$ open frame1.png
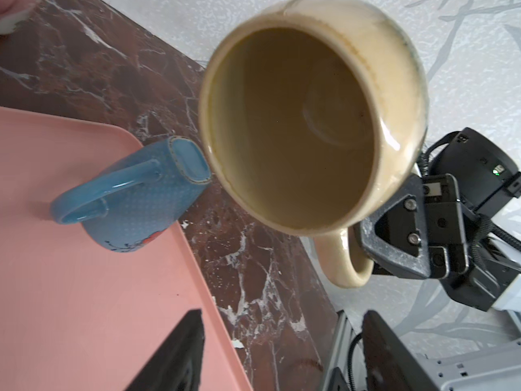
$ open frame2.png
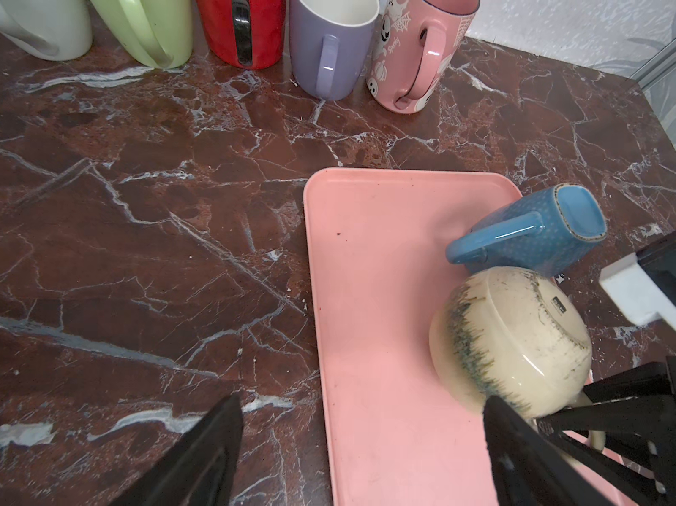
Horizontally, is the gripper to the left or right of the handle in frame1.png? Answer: right
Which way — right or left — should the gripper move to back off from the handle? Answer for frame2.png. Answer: left
